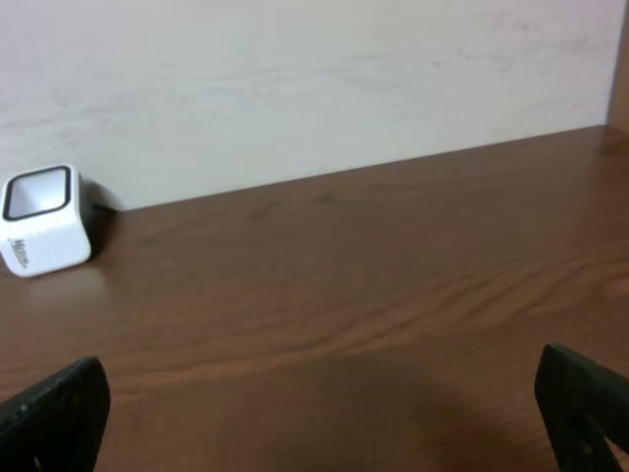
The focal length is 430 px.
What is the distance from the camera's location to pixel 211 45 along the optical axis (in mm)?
498

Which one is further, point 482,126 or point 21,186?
point 482,126

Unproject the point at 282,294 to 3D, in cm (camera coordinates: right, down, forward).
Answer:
(-2.9, 5.3, 39.1)

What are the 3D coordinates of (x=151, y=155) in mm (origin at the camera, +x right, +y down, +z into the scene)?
(-213, -105, 552)

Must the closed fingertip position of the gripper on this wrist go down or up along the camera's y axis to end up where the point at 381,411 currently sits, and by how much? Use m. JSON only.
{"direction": "down", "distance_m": 0.079}

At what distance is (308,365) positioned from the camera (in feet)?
1.037

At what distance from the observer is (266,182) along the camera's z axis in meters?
0.593

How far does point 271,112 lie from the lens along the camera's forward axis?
0.545 metres

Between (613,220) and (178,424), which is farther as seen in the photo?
(613,220)

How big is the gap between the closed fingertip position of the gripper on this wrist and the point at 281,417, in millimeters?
207

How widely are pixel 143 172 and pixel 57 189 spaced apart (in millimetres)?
108

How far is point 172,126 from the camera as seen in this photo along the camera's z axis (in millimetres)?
538

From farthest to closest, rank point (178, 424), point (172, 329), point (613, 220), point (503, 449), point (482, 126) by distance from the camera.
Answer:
point (482, 126) → point (613, 220) → point (172, 329) → point (178, 424) → point (503, 449)

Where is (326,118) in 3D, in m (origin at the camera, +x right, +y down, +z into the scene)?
(0.016, -0.154, 0.560)

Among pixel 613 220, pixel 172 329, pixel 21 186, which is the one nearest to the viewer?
pixel 172 329

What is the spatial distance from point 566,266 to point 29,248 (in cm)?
53.1

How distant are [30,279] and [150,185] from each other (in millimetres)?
182

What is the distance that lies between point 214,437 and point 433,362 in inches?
6.22

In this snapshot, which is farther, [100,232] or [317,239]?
[100,232]

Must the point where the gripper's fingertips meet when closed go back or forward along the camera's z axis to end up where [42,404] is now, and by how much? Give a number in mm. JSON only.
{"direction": "back", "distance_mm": 23}

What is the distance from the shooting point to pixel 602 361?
0.939 feet

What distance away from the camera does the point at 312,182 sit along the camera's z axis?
585 millimetres

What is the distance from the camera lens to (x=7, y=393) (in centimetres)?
32.9

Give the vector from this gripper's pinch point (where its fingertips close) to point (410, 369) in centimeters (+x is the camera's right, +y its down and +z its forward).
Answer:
(6.9, 6.0, 20.7)

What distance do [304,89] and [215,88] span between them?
0.363 ft

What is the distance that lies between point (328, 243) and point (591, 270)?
24.3 centimetres

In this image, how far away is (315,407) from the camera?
0.937 feet
